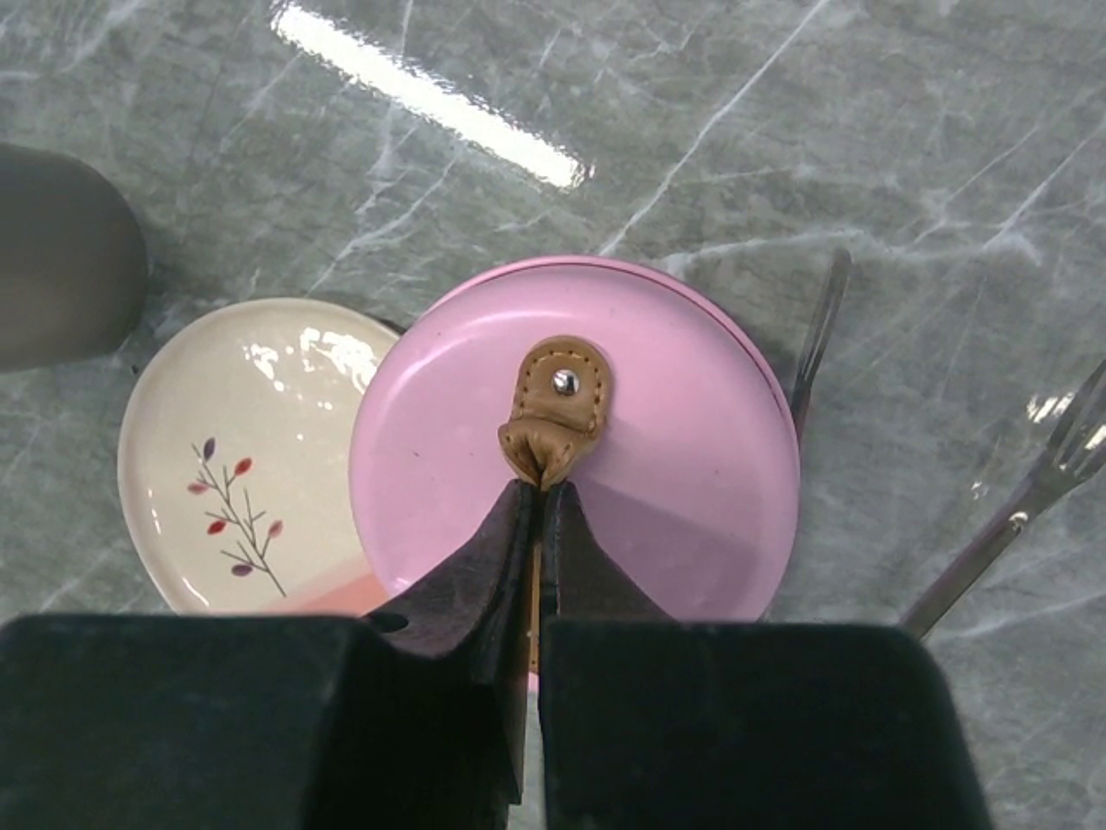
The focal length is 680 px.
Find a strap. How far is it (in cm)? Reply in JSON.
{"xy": [557, 407], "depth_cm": 14.3}
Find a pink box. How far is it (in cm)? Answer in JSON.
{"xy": [692, 469], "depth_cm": 14.8}
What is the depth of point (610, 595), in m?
0.085
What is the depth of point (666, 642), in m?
0.033
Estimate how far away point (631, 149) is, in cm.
29.3
